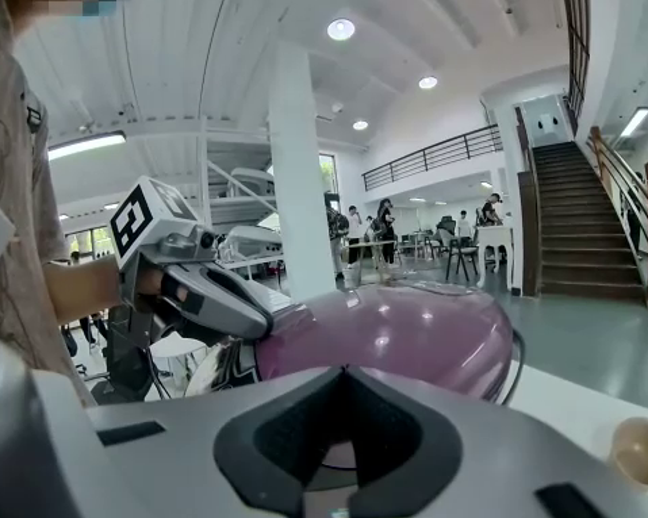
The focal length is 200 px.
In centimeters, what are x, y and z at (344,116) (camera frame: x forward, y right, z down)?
(661.1, 63.0, -517.7)

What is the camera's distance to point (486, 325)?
0.402 feet

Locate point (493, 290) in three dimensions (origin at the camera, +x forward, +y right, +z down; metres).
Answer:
(1.948, 2.012, 0.361)

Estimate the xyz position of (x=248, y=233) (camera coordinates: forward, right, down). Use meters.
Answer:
(1.373, -0.519, -0.177)

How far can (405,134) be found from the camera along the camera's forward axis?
20.572 ft

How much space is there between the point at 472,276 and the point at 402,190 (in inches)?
192.47

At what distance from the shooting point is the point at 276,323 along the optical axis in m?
0.198

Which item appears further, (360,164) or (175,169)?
(360,164)

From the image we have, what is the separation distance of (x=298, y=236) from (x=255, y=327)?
113.6cm

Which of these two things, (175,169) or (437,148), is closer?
(175,169)

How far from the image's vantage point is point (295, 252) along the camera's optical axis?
1285 millimetres

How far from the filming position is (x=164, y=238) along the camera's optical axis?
16.9 cm

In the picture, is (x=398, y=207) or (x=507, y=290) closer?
(x=507, y=290)

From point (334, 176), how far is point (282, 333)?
8.105 m

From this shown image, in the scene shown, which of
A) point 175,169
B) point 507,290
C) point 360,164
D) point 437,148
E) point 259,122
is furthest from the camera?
point 360,164

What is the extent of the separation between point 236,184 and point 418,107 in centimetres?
752.6

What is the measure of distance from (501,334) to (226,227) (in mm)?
2602

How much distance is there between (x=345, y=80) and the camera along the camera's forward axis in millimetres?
4904

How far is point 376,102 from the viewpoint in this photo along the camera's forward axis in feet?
20.327

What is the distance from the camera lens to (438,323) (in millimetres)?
126

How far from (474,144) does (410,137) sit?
7.235 feet

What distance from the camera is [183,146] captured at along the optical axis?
9.215 ft

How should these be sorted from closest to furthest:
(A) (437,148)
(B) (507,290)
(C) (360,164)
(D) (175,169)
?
(B) (507,290)
(D) (175,169)
(A) (437,148)
(C) (360,164)
